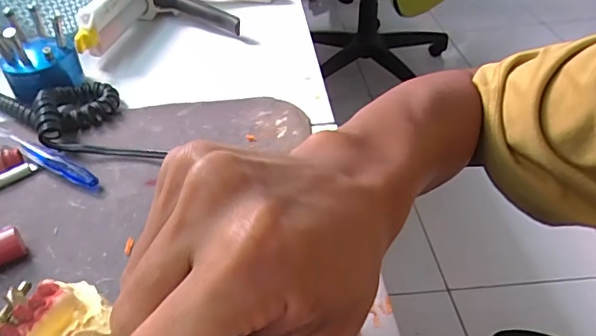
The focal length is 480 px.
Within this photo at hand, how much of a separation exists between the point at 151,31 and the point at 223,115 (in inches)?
7.48

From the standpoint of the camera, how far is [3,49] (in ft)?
1.105

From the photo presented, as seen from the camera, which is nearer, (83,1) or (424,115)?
(424,115)

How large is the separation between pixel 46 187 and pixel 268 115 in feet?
0.519

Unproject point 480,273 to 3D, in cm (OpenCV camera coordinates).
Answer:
(39.6, 22.9, 112.4)

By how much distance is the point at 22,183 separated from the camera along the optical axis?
299 mm

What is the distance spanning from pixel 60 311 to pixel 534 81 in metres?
0.299

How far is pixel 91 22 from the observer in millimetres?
380

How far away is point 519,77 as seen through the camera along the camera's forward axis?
1.101 feet

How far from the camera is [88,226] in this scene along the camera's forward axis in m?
0.272

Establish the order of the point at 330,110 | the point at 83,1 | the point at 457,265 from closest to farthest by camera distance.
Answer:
the point at 330,110
the point at 83,1
the point at 457,265

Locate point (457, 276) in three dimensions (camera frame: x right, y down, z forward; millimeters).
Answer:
(346, 236, 1117)

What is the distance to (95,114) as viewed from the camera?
34.2cm

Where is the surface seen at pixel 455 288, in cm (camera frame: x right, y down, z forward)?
(34.2, 26.4, 112.2)

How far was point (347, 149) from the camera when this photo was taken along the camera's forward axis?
215 mm

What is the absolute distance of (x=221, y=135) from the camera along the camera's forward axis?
0.332 meters

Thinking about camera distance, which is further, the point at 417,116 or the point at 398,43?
the point at 398,43

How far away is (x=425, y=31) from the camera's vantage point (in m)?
1.825

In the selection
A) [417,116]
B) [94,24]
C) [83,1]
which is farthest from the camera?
[83,1]

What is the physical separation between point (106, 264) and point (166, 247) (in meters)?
0.136

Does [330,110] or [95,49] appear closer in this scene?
[330,110]

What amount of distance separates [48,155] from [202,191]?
0.221m

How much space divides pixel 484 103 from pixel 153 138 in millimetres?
230
